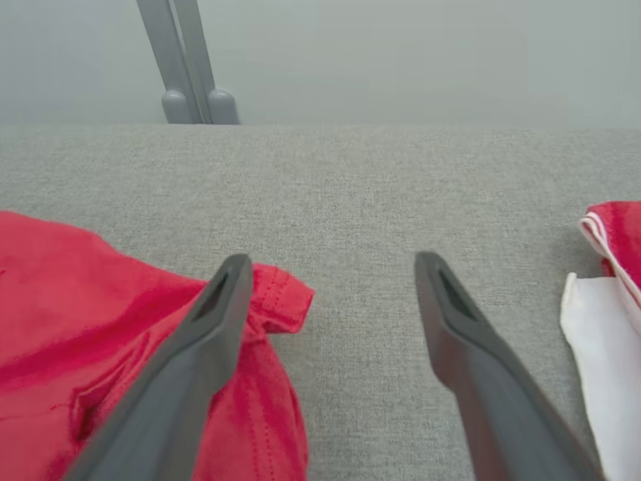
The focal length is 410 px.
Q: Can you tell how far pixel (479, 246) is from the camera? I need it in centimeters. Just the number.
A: 24.1
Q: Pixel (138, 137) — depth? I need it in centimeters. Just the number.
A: 32.8
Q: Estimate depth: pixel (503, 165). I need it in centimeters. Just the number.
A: 29.9
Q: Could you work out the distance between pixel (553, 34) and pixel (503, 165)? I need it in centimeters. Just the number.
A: 36.5
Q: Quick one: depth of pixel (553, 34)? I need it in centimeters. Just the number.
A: 53.6
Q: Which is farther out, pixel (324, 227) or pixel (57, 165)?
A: pixel (57, 165)
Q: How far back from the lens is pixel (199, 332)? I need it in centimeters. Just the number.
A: 8.2
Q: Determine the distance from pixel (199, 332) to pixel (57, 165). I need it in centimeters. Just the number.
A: 28.1
